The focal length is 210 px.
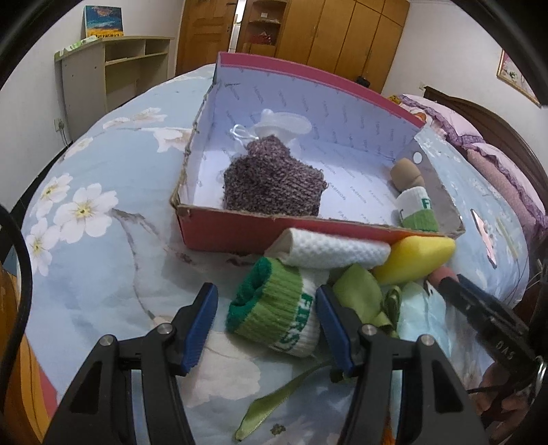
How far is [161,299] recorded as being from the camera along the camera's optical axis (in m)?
0.11

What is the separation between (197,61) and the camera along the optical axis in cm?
214.9

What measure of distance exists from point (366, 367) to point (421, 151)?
0.29m

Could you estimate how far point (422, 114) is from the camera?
97.3 centimetres

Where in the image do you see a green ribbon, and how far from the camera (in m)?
(363, 298), 0.096 m

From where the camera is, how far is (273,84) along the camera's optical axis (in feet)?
0.58

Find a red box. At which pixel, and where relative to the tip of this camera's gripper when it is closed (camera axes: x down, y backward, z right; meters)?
(240,236), offset (-0.033, 0.009, -0.014)

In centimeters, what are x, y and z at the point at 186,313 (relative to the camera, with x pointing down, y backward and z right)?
(3.6, -8.5, -3.6)

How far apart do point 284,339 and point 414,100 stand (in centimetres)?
180.4

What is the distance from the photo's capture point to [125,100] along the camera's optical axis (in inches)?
52.30

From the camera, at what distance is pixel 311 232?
11.0cm

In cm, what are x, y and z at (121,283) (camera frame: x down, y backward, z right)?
(3.1, -10.6, -9.0)

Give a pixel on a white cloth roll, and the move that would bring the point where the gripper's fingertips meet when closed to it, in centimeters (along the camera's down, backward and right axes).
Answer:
(332, 250), offset (-2.6, 2.2, 3.6)

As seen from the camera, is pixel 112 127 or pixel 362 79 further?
pixel 362 79

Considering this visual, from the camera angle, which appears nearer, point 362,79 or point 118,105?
point 118,105

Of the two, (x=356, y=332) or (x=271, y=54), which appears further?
(x=271, y=54)

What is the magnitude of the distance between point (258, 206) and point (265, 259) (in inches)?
1.52

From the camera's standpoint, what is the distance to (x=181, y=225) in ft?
0.37

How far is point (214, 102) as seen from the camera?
18.7cm

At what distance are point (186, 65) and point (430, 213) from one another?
349.5cm
